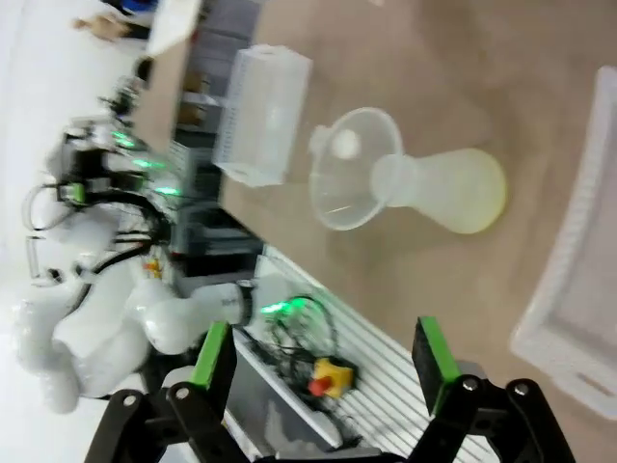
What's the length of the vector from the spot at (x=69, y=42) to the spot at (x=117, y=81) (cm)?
approx. 86.6 cm

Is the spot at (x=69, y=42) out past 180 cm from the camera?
yes

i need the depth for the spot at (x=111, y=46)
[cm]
approx. 341.5 cm

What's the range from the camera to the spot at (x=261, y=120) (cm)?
approx. 81.4 cm

